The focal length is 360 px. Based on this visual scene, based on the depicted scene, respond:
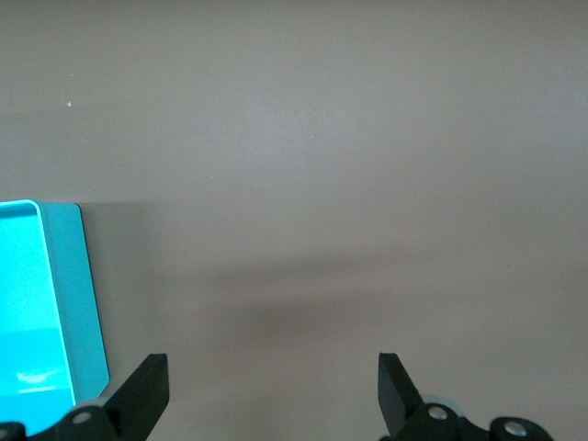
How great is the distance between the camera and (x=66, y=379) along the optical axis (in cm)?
58.0

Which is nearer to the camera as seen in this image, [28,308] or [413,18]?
[413,18]

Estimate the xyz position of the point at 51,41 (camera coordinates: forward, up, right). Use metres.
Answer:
(0.516, 0.267, -0.358)

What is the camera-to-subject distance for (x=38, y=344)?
572 millimetres

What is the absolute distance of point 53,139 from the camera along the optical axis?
0.534 metres

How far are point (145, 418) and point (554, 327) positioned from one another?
0.667 meters

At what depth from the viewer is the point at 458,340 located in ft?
1.909

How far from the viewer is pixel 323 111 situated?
533 millimetres

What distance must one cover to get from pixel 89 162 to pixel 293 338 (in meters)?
0.420

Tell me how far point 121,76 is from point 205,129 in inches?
5.66

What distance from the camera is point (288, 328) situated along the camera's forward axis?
576 mm

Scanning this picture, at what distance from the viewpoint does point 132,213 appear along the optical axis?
0.549 meters

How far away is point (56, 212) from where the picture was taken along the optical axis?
499 mm

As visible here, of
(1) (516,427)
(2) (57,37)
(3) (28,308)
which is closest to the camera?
(1) (516,427)

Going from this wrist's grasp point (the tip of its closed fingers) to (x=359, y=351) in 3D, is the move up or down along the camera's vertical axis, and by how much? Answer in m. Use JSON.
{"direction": "down", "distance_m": 0.146}

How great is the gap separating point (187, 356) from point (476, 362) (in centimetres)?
47.7

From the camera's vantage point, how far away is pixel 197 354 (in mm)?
579

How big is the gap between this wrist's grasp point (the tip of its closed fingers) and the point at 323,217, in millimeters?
400

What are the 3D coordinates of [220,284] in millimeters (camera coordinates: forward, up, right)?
(565, -95, -122)

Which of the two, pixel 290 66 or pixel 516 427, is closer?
pixel 516 427

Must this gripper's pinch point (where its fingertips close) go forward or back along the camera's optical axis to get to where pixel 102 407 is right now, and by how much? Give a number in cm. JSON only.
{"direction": "back", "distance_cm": 5.0}

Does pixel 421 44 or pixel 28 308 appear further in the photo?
pixel 28 308

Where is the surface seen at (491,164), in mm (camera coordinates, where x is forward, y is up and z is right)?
(547, 92, 302)

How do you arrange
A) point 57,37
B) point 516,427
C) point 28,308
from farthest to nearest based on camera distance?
point 28,308
point 57,37
point 516,427

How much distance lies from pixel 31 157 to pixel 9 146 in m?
0.035

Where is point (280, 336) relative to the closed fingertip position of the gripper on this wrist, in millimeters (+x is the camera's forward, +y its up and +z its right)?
(413, -120, -16)

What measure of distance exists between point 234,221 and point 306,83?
0.235 m
